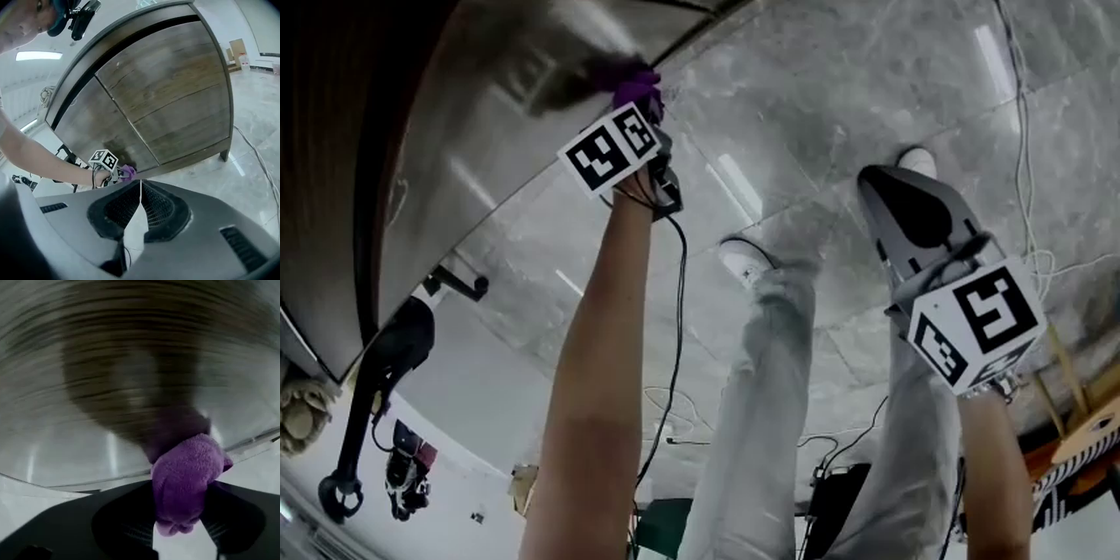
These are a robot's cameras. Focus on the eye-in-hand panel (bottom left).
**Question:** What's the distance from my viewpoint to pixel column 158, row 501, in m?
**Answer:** 0.077 m

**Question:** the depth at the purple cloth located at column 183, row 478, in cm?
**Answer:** 6.9 cm

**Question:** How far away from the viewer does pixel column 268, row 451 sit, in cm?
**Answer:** 29.7 cm

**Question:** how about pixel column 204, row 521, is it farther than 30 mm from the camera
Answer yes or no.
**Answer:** Yes

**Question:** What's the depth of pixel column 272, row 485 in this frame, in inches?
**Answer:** 8.9 in

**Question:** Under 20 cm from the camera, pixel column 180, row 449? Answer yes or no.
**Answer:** Yes

